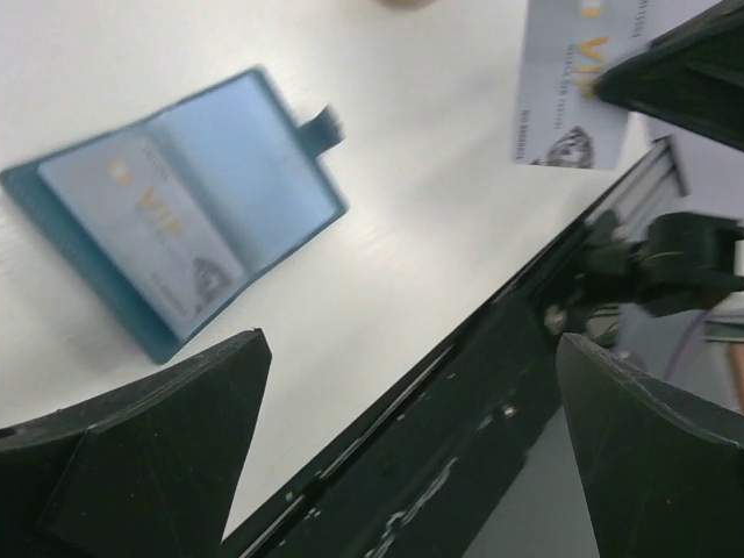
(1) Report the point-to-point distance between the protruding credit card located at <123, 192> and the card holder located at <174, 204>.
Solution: 2.6 cm.
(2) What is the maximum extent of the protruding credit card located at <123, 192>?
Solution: 9.6 cm.
